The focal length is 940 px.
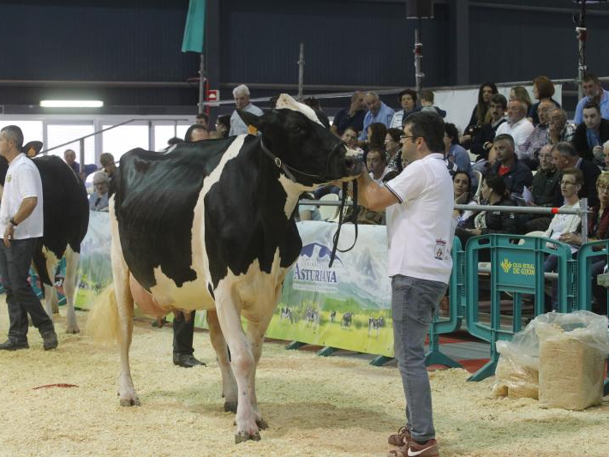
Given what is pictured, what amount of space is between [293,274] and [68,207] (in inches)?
140

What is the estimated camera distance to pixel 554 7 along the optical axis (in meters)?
29.1

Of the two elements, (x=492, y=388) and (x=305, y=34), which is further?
(x=305, y=34)

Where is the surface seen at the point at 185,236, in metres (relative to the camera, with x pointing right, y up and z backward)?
(-0.84, -0.05, -6.63)

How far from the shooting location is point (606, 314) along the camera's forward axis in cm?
797

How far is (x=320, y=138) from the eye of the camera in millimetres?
5911

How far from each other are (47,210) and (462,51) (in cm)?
1843

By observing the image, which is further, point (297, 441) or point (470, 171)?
point (470, 171)

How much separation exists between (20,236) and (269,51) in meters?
17.8

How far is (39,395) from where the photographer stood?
24.7 feet

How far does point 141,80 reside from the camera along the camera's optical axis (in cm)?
2596

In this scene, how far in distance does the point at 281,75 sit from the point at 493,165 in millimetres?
15744

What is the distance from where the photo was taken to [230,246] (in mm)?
6165

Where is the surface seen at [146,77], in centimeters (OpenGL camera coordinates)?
(-434, 415, -2596)

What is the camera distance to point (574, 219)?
8929 millimetres

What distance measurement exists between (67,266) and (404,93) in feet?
18.7

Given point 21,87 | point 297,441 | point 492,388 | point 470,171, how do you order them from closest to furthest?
point 297,441
point 492,388
point 470,171
point 21,87

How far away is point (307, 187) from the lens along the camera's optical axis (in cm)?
608

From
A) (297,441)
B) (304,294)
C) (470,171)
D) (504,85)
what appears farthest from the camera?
(504,85)

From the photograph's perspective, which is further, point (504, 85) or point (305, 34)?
point (305, 34)

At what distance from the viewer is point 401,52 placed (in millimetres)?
27502

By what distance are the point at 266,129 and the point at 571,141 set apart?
20.6ft

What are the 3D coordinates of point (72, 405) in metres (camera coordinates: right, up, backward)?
(-1.76, -1.34, -7.14)
